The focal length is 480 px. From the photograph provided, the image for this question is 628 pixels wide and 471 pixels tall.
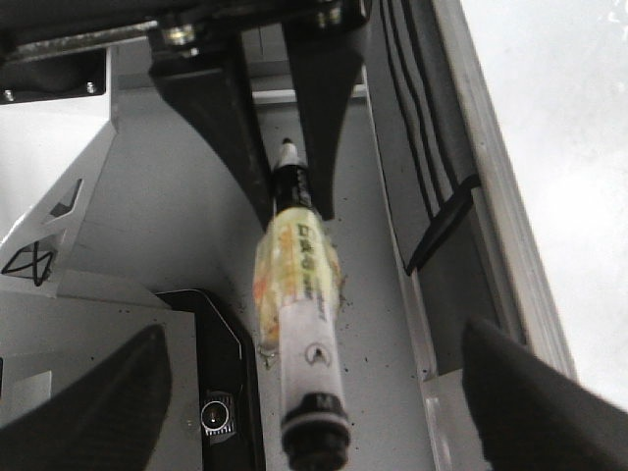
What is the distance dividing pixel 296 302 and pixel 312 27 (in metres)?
0.070

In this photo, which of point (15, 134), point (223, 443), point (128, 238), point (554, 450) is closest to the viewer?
point (554, 450)

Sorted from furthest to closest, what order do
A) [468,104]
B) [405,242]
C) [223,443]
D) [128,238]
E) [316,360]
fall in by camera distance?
[128,238]
[223,443]
[405,242]
[468,104]
[316,360]

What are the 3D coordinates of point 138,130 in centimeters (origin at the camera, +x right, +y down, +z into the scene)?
(-48.5, -25.8, 130.8)

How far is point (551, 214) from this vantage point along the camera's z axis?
0.889 ft

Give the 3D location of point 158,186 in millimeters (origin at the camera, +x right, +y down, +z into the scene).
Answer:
(-412, -99, 1245)

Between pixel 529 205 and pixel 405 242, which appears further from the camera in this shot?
pixel 405 242

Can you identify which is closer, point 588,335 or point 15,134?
point 588,335

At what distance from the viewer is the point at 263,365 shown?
105.0 centimetres

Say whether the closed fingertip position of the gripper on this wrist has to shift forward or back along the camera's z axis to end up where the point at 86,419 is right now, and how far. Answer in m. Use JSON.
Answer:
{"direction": "back", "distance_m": 0.044}

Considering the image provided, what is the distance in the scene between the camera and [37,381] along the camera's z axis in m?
0.480

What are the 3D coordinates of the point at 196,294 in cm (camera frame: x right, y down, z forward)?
(-24.4, 14.0, 96.8)

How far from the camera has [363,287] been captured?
1.120 meters

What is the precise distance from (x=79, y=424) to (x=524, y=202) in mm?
267

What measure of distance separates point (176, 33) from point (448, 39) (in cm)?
26.7

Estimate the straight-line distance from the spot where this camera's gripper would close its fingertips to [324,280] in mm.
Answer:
23

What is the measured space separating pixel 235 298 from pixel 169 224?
26.1cm

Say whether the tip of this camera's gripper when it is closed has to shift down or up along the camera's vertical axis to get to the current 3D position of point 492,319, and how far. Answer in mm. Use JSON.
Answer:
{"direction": "down", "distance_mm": 52}

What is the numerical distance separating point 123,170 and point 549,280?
119.4cm

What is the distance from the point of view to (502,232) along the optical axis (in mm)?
287

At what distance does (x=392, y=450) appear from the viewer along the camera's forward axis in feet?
3.214

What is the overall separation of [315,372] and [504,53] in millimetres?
276

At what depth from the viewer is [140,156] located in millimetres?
1277

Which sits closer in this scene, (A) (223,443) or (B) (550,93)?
(B) (550,93)

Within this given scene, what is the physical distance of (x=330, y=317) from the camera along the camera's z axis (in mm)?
124

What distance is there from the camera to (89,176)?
37.0cm

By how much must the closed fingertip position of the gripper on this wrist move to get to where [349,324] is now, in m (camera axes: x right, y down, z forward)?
(0.071, 0.192, 0.968)
